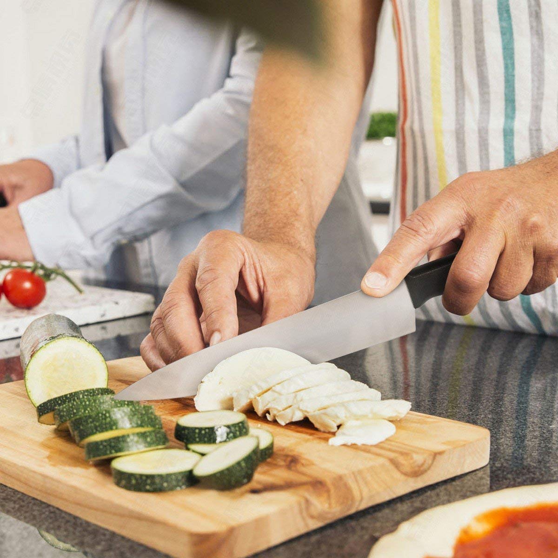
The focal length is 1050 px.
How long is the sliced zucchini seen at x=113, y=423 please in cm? It's about 4.9 centimeters long.
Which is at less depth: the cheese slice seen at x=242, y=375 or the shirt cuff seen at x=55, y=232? Closer: the cheese slice
